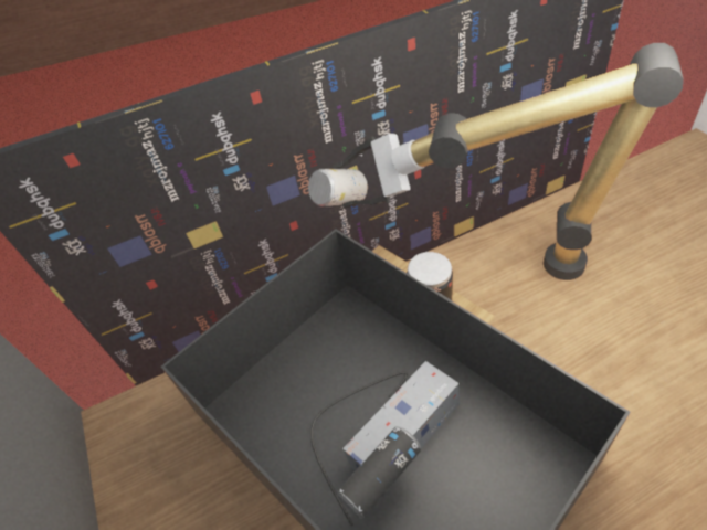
(1) What distance separates the spot at (611,156) from the can at (379,472), in cm? Round it. Reply in plain English.
Solution: The distance separating the spot at (611,156) and the can at (379,472) is roughly 63 centimeters.
(2) Which object has the greater depth, the can at (379,472) or the spot at (444,351)? Reply in plain English.
Solution: Of the can at (379,472) and the spot at (444,351), the more remote from the camera is the spot at (444,351).
(3) From the camera, how far is the box at (408,411), in cm? Round it. Reply in plain English.
Solution: The box at (408,411) appears at a camera distance of 88 centimeters.
(4) Am I right that the spot at (440,413) is closer to the camera than the spot at (228,134), or not? (Y/N)
Solution: Y
